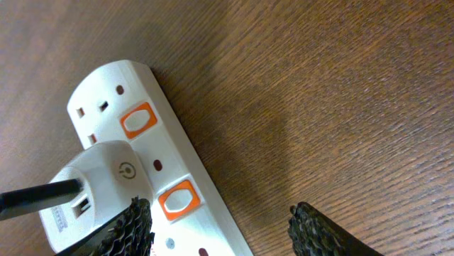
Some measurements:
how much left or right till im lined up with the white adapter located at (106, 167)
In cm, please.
It's 5.7 cm to the left.
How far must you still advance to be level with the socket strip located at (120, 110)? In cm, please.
6.6 cm ahead.
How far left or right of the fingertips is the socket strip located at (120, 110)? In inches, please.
For the socket strip located at (120, 110): 2.6 in to the left.
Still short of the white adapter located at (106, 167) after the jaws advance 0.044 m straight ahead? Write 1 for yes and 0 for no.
0
